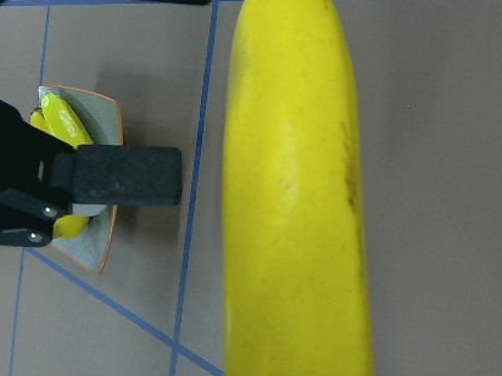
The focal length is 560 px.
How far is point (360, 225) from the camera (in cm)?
15.1
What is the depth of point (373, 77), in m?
0.482
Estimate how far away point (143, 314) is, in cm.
69.1
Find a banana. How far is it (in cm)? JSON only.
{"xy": [296, 303], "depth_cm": 13.9}
